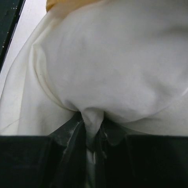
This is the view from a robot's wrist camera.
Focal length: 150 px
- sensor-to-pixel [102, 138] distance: 8.2 centimetres.
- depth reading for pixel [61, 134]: 8.4 centimetres.
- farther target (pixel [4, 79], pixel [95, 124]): Pixel [4, 79].
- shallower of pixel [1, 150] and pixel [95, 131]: Pixel [1, 150].
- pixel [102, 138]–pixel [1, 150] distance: 5.7 centimetres.
